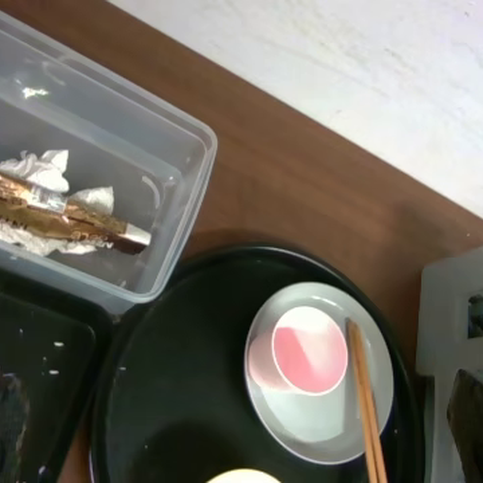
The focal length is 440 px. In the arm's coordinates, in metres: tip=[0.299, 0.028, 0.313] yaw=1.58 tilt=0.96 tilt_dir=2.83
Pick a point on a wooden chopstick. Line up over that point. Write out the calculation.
Wooden chopstick: at (370, 427)
Spot straight below the gripper: (79, 431)
Error right in the picture ≈ 0.289 m
Error up in the picture ≈ 0.009 m
Picture right, in the arm's axes = (cos(yaw), sin(yaw)) = (cos(1.58), sin(1.58)) = (-0.009, 1.000)
Picture up, in the arm's axes = (-sin(yaw), cos(yaw)) = (-1.000, -0.009)
Move = error right * picture right + error up * picture up = 0.289 * (-0.009, 1.000) + 0.009 * (-1.000, -0.009) = (-0.012, 0.289) m
Goal = tip + move = (0.299, 0.028) + (-0.012, 0.289) = (0.287, 0.317) m
Distance to move = sqrt((-0.012)^2 + 0.289^2) = 0.289 m
Lined up to begin with (within 0.02 m)? 0.289 >= 0.02, so no
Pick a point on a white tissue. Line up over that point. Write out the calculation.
White tissue: at (36, 169)
Spot straight below the gripper: (79, 431)
Error right in the picture ≈ -0.075 m
Error up in the picture ≈ 0.209 m
Picture right, in the arm's axes = (cos(yaw), sin(yaw)) = (cos(1.58), sin(1.58)) = (-0.009, 1.000)
Picture up, in the arm's axes = (-sin(yaw), cos(yaw)) = (-1.000, -0.009)
Move = error right * picture right + error up * picture up = -0.075 * (-0.009, 1.000) + 0.209 * (-1.000, -0.009) = (-0.208, -0.077) m
Goal = tip + move = (0.299, 0.028) + (-0.208, -0.077) = (0.091, -0.049) m
Distance to move = sqrt((-0.208)^2 + (-0.077)^2) = 0.222 m
Lined up to begin with (within 0.02 m)? 0.222 >= 0.02, so no
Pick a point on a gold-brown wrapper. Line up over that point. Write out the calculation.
Gold-brown wrapper: at (16, 201)
Spot straight below the gripper: (79, 431)
Error right in the picture ≈ -0.083 m
Error up in the picture ≈ 0.174 m
Picture right, in the arm's axes = (cos(yaw), sin(yaw)) = (cos(1.58), sin(1.58)) = (-0.009, 1.000)
Picture up, in the arm's axes = (-sin(yaw), cos(yaw)) = (-1.000, -0.009)
Move = error right * picture right + error up * picture up = -0.083 * (-0.009, 1.000) + 0.174 * (-1.000, -0.009) = (-0.173, -0.085) m
Goal = tip + move = (0.299, 0.028) + (-0.173, -0.085) = (0.126, -0.057) m
Distance to move = sqrt((-0.173)^2 + (-0.085)^2) = 0.193 m
Lined up to begin with (within 0.02 m)? 0.193 >= 0.02, so no
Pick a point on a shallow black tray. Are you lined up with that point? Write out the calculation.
Shallow black tray: at (180, 431)
Spot straight below the gripper: (79, 431)
Error right in the picture ≈ 0.091 m
Error up in the picture ≈ 0.002 m
Picture right, in the arm's axes = (cos(yaw), sin(yaw)) = (cos(1.58), sin(1.58)) = (-0.009, 1.000)
Picture up, in the arm's axes = (-sin(yaw), cos(yaw)) = (-1.000, -0.009)
Move = error right * picture right + error up * picture up = 0.091 * (-0.009, 1.000) + 0.002 * (-1.000, -0.009) = (-0.003, 0.091) m
Goal = tip + move = (0.299, 0.028) + (-0.003, 0.091) = (0.296, 0.119) m
Distance to move = sqrt((-0.003)^2 + 0.091^2) = 0.091 m
Lined up (within 0.02 m)? 0.091 >= 0.02, so no
